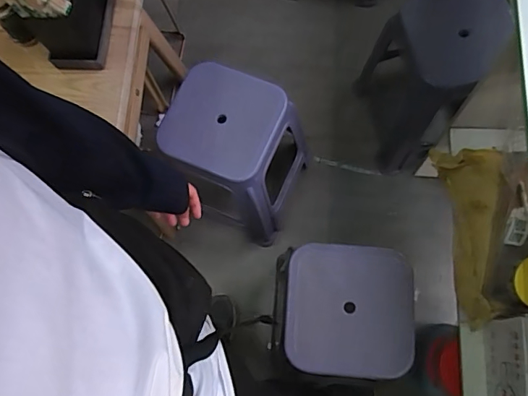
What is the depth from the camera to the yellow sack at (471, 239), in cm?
106.4
